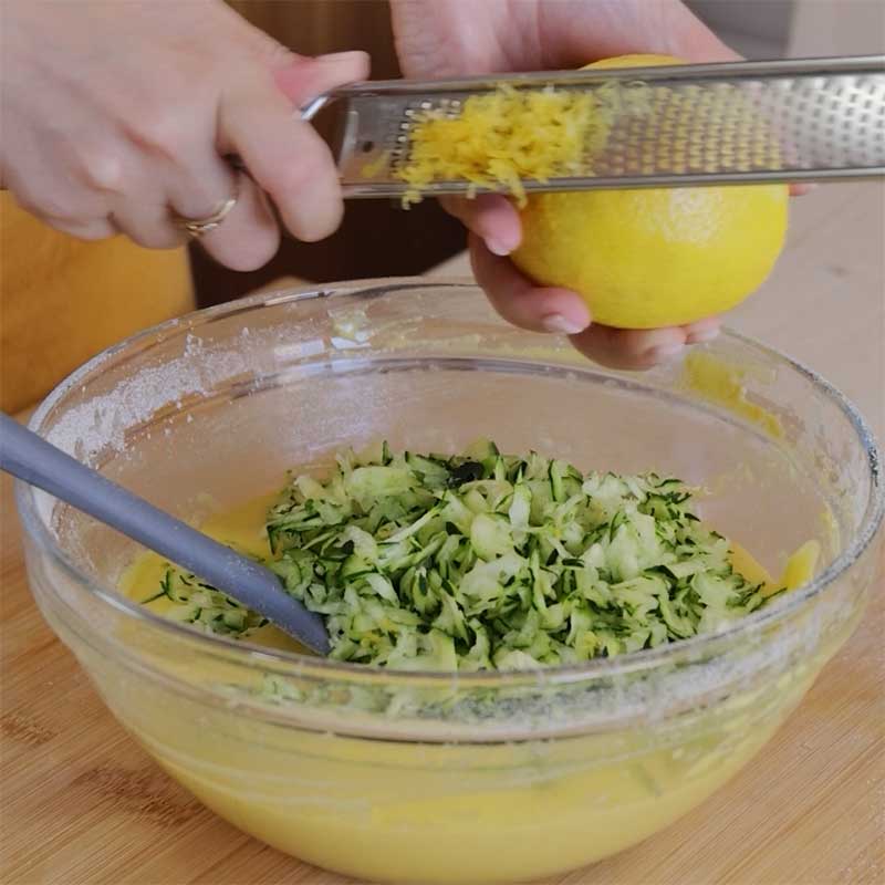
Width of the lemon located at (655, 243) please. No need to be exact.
Around 0.07 metres

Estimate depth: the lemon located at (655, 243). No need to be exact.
Around 0.57 metres

